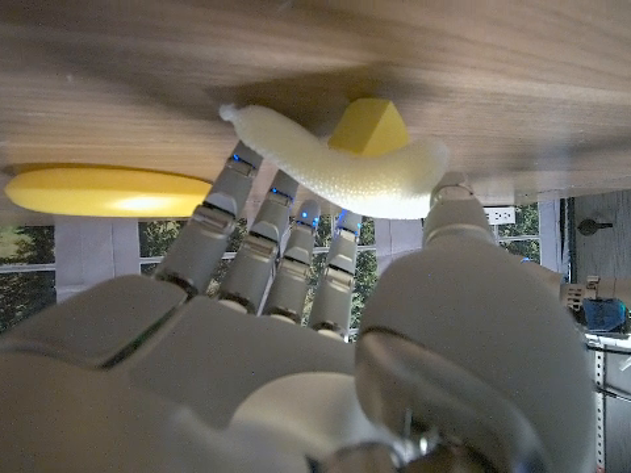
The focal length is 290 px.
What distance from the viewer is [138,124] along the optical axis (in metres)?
0.163

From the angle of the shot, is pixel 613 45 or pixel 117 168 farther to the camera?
pixel 117 168

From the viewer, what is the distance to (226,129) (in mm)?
177

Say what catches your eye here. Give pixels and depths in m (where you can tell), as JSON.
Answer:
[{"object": "toy banana", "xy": [108, 191], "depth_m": 0.224}, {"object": "yellow block", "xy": [372, 128], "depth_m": 0.126}, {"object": "sponge", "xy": [338, 166]}]

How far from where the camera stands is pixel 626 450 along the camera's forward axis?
1501mm

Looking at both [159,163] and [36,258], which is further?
[36,258]

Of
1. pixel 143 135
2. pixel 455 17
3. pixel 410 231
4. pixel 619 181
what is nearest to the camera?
pixel 455 17

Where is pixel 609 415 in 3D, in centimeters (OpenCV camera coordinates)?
(165.2, 93.3, 156.3)

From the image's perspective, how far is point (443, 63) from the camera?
12.2 cm

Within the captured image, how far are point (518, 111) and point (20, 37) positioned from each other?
228 millimetres

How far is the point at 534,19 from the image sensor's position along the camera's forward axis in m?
0.099

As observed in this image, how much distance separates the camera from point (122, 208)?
0.775 feet

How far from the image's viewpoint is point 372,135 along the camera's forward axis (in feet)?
0.407

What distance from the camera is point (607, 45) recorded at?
0.116 metres

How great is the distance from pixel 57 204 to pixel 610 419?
2478mm

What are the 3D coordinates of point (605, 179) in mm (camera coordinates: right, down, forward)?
(455, -82, 448)

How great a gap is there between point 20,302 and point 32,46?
2.453ft

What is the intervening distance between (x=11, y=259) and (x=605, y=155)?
0.982 meters
